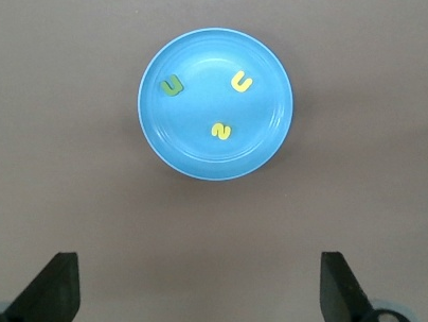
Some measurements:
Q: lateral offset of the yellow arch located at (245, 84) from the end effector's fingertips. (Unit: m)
right: 0.03 m
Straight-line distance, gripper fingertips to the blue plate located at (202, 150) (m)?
around 0.39 m
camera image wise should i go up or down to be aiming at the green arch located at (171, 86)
up
